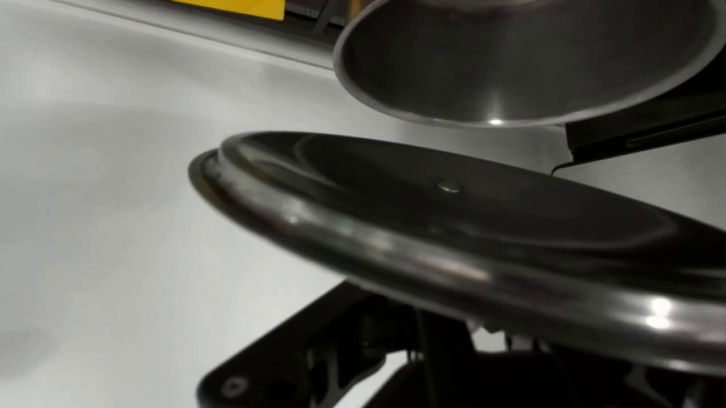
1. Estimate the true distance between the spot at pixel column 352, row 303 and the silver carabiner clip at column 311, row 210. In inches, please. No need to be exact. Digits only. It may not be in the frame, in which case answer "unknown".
unknown
2. Who's closer to the camera, the spot at pixel column 283, row 124 or the spot at pixel column 480, row 138?
spot at pixel column 283, row 124
3. Could you estimate how far the spot at pixel column 29, row 113 is from the camera (inches)? No need to be exact. Digits only.
15
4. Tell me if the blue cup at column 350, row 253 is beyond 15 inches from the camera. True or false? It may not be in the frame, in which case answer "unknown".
unknown
